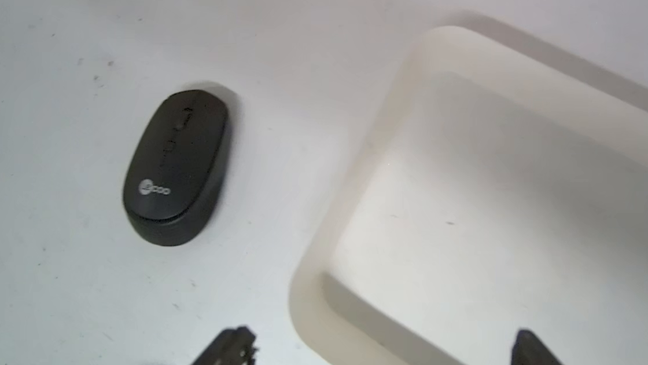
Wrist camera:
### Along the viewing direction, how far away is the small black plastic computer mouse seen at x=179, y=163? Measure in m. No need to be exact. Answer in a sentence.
Looking through the camera, the small black plastic computer mouse seen at x=179, y=163 is about 0.25 m away.

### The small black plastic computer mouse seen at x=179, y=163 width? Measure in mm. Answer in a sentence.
The true width of the small black plastic computer mouse seen at x=179, y=163 is 58 mm.

